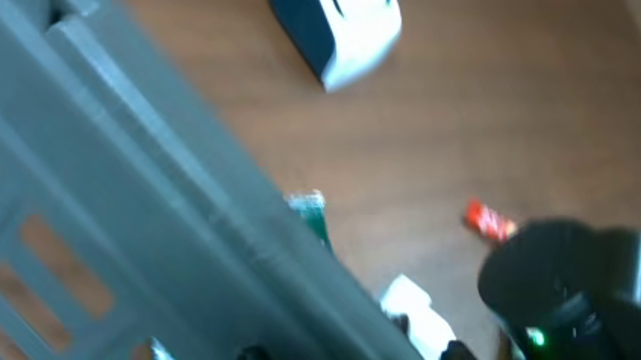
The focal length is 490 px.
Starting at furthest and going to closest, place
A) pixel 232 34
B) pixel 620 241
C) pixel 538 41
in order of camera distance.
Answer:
pixel 538 41
pixel 232 34
pixel 620 241

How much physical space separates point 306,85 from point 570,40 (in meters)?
0.461

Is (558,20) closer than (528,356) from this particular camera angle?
No

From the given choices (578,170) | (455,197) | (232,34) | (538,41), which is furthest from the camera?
(538,41)

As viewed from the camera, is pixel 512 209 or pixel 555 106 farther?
pixel 555 106

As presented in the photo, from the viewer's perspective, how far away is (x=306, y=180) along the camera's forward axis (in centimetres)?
39.5

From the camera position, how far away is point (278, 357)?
0.086 meters

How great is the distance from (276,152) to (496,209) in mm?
238

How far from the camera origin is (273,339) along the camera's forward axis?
86mm

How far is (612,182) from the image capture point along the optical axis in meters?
0.607

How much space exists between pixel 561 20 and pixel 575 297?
63.3 centimetres

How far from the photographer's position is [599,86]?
67.6cm

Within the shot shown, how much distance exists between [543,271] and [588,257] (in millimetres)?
19

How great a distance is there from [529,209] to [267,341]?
1.591 feet

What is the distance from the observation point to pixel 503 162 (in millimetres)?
519

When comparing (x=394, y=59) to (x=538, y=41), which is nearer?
(x=394, y=59)

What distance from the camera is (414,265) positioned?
1.363ft

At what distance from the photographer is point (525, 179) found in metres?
0.526

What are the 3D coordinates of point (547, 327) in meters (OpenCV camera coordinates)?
(0.087, 0.057, 0.180)

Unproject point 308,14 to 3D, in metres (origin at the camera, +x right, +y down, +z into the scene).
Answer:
(-0.009, -0.132, 0.397)

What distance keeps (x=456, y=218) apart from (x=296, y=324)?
0.398 meters

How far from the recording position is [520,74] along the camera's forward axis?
0.590 m

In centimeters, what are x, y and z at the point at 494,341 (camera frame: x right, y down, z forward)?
(15.8, 14.6, 42.8)
